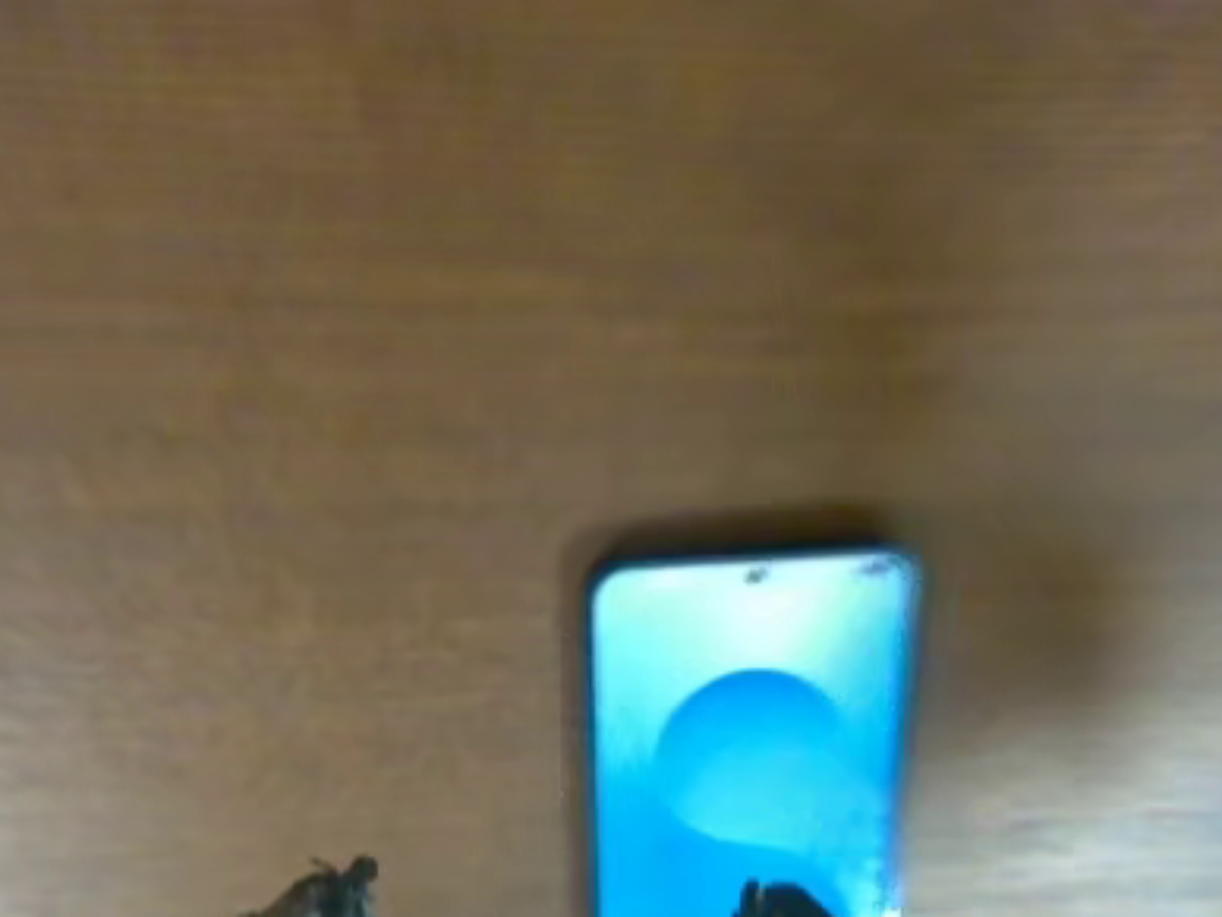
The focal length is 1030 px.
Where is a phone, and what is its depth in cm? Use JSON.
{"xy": [754, 647], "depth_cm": 22.7}
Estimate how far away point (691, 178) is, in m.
0.20
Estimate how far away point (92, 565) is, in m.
0.21
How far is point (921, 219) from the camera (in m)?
0.21
